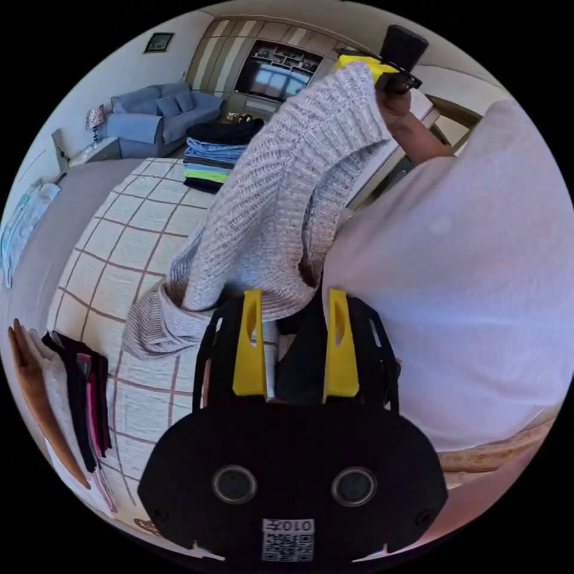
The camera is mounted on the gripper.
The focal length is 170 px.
Between point [180, 206] and point [373, 175], which is nearer the lens?
point [180, 206]
What's the depth to point [162, 175]? Measure in cm.
61.2
What distance separates point [373, 175] from point [196, 210]? Measure in cm.
244.8
Let me know the depth of point [161, 221]. Measure in cm.
52.5
Find out if point [373, 174] is farther than 400 cm from the camera
Reply YES or NO.
NO
